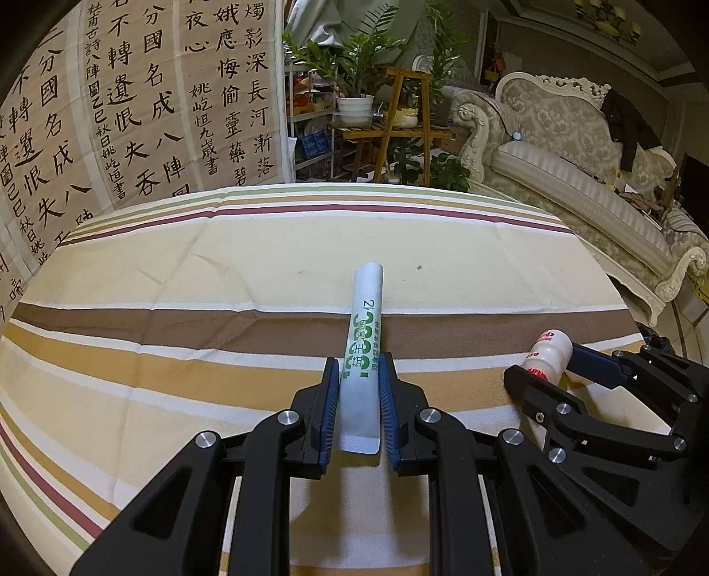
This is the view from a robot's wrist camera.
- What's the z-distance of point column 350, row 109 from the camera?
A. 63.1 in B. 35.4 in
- B
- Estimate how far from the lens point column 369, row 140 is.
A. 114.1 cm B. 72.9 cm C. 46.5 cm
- A
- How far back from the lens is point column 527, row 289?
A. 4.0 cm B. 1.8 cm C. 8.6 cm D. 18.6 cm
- D
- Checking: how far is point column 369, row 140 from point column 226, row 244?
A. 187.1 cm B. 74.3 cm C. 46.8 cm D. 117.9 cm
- D
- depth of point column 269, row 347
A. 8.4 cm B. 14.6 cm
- B
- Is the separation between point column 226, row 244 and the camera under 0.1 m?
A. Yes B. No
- B
